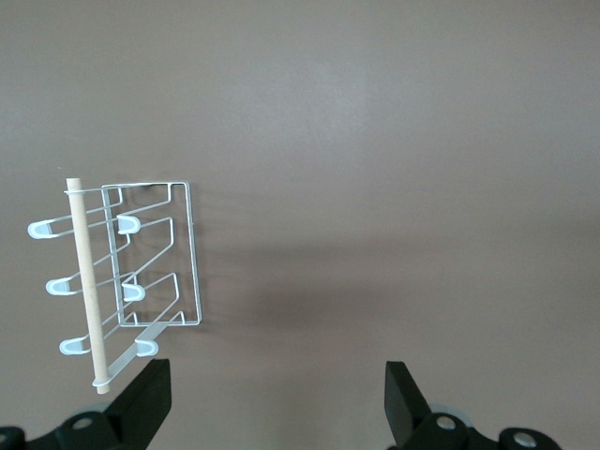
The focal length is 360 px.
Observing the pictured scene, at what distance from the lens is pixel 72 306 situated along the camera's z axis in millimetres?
593

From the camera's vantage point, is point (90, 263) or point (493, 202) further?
point (493, 202)

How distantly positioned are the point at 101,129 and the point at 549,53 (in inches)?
25.54

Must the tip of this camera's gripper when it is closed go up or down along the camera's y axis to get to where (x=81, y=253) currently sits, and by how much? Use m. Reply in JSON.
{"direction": "up", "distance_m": 0.035}

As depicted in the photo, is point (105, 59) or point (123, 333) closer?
point (105, 59)

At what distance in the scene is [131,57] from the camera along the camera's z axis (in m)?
0.519

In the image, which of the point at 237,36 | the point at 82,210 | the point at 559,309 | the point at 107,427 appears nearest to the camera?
the point at 107,427

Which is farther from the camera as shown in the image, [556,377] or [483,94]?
[556,377]

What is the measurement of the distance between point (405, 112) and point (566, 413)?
1.821 ft

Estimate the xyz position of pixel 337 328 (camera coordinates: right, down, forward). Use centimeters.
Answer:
(5.4, 15.9, 58.1)

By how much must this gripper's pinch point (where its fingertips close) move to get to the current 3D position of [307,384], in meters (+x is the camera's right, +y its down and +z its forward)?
(0.017, 0.197, 0.438)

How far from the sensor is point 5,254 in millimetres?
581

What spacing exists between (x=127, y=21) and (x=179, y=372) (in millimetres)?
546

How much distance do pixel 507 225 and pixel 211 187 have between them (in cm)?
44.9

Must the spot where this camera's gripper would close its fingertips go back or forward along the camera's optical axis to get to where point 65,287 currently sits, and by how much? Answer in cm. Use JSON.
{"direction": "forward", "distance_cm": 26.0}

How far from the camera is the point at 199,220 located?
0.558m

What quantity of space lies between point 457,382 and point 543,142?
15.50 inches

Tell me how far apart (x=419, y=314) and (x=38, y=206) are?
0.621 metres

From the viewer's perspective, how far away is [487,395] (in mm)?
592

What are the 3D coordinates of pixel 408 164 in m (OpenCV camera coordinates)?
(0.154, -0.094, 0.531)

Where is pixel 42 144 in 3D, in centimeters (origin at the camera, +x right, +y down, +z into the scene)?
(-39.5, -12.8, 54.6)

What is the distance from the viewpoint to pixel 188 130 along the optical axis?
53.4 centimetres

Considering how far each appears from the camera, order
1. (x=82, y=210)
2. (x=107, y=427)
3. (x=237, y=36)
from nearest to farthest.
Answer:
(x=107, y=427) < (x=82, y=210) < (x=237, y=36)

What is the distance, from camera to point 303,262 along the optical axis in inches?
22.19

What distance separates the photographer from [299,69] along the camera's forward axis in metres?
0.513

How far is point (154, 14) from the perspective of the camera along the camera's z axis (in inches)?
19.97

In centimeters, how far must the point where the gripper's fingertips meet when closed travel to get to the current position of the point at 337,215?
39.8
